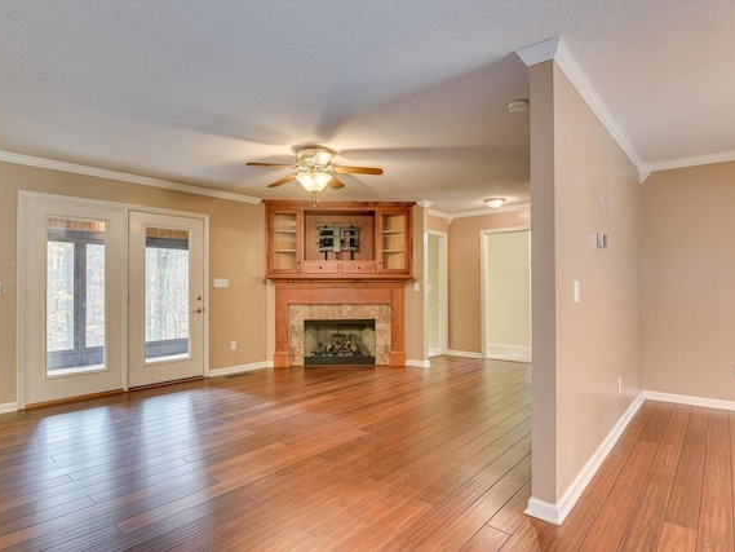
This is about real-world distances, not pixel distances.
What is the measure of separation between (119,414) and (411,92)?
3710 mm

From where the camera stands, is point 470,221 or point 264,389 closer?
point 264,389

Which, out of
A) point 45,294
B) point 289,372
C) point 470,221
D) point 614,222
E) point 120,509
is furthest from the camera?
point 470,221

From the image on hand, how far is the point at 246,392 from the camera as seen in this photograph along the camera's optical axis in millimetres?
4599

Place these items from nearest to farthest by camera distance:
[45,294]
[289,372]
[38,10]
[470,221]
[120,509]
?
[38,10] < [120,509] < [45,294] < [289,372] < [470,221]

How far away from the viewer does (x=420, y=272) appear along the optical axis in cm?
625

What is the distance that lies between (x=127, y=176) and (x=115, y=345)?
6.09ft

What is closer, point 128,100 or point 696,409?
point 128,100

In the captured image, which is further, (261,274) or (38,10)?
(261,274)

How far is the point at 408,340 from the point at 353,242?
5.50 ft

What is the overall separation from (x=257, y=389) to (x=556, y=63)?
4.10m

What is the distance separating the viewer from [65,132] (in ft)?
10.8

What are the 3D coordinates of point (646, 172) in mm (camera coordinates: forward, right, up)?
(4350, 2831, 1051)

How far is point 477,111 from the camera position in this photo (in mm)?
2972

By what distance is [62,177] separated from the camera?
4.16 meters

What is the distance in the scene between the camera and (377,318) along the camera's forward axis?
6251 millimetres

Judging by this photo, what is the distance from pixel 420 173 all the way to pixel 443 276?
2.88 m

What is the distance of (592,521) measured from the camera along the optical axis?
2.17 meters

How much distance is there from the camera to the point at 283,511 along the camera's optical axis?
2.22 meters

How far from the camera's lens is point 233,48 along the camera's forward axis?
2.16m

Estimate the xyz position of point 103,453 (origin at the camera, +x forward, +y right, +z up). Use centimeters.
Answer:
(294, -187, -125)

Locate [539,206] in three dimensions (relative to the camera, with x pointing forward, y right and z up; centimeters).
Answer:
(218, 88, 36)

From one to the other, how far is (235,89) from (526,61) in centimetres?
170
